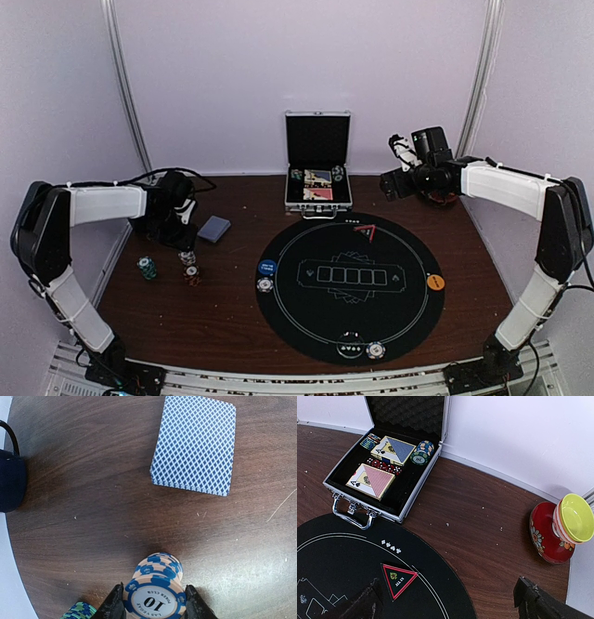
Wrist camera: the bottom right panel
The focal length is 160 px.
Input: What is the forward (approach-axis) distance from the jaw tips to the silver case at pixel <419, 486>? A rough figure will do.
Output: Approx. 235 mm
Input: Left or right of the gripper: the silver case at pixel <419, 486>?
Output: Left
